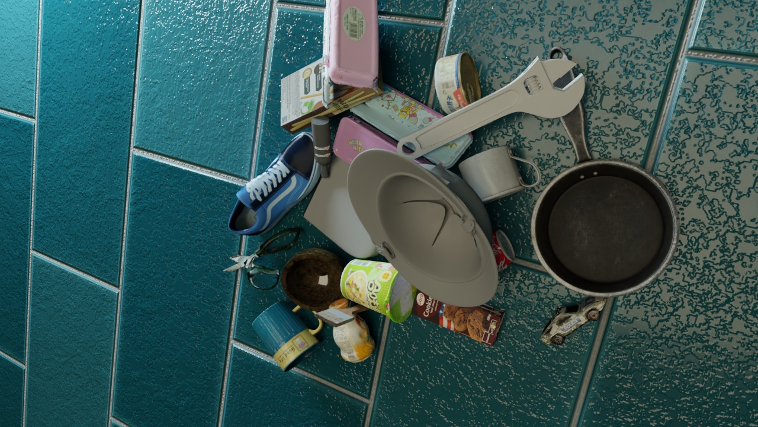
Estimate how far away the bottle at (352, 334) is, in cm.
94.5
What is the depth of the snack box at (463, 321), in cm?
87.9
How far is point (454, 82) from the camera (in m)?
0.785
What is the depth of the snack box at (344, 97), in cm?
90.9
